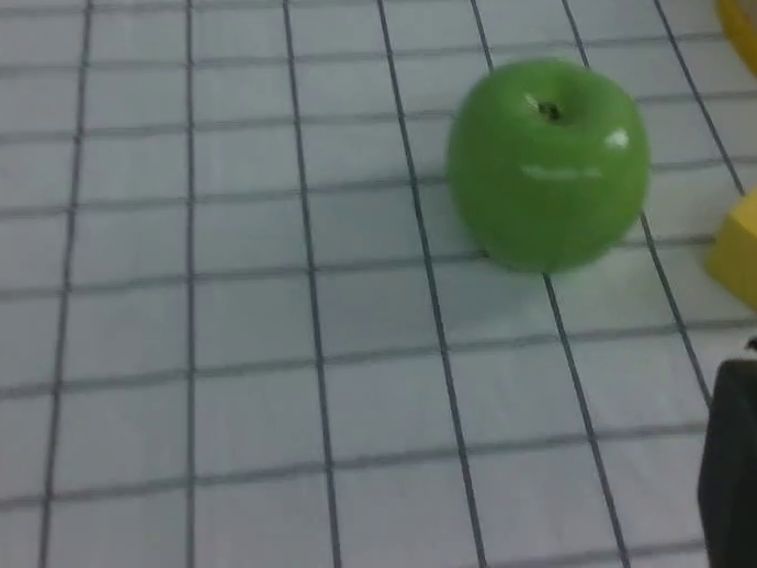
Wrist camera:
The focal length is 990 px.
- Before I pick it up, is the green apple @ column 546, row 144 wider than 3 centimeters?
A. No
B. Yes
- B
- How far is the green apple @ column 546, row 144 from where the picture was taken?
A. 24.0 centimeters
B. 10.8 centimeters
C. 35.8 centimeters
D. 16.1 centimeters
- C
